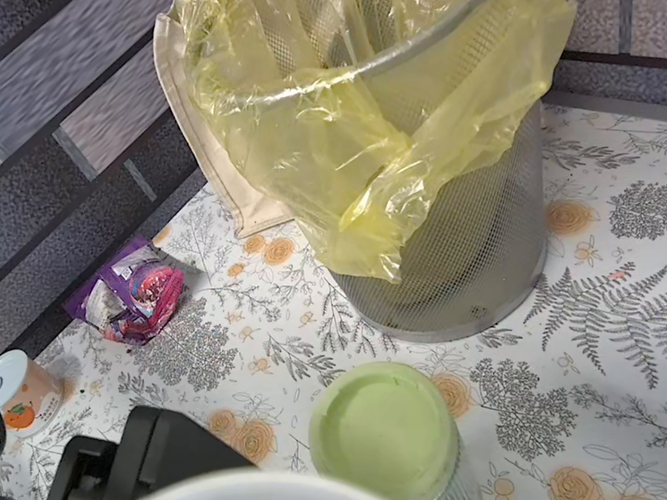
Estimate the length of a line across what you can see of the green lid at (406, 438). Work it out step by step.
Actual size ≈ 8.0 cm
Edges: (318, 399), (457, 461)
Size in pixels = √((457 - 318)² + (461 - 399)²) = 152 px
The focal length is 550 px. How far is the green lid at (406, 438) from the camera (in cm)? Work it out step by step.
Distance from the camera = focal length × actual size / size in pixels = 550 × 8.0 / 152 = 28.9 cm
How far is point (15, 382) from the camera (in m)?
0.600
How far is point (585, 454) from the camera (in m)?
0.376
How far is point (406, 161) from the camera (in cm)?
29.5
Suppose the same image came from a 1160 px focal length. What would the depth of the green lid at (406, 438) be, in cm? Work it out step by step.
Distance from the camera = focal length × actual size / size in pixels = 1160 × 8.0 / 152 = 61.1 cm
